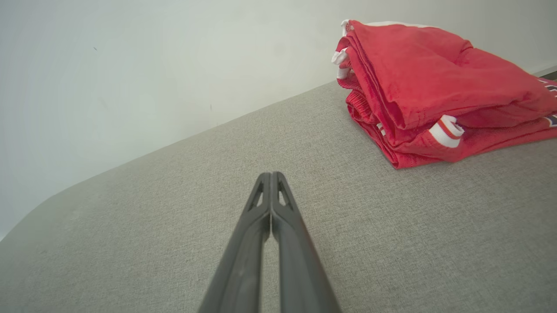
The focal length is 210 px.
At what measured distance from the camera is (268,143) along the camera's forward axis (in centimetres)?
31.4

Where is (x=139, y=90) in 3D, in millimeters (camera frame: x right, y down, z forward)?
(-380, -228, 574)

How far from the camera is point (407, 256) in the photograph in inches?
6.11

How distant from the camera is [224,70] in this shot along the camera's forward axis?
22.30 inches

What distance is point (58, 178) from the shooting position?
70.4cm

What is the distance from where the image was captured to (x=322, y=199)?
212 millimetres

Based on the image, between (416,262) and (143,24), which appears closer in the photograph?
(416,262)

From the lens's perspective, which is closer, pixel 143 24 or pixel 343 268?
pixel 343 268

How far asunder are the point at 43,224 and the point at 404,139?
0.61 m

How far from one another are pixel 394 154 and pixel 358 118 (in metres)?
0.09

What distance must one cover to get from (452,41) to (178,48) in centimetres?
56.3

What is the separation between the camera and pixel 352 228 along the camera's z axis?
7.20 inches

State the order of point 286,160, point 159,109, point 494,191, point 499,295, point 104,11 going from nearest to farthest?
point 499,295, point 494,191, point 286,160, point 104,11, point 159,109

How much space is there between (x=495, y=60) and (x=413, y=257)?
0.726 ft

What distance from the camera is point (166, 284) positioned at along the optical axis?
0.670ft

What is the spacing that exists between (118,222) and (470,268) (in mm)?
389

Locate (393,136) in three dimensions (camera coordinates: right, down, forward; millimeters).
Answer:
(112, -36, 206)

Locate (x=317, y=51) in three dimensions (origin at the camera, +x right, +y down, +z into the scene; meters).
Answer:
(0.103, -0.324, 0.558)

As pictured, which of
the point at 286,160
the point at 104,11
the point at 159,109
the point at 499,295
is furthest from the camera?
the point at 159,109

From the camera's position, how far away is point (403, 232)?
167 mm

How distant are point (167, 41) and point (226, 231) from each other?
1.754 feet

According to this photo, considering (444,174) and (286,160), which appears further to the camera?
(286,160)

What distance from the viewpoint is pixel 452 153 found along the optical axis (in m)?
0.18
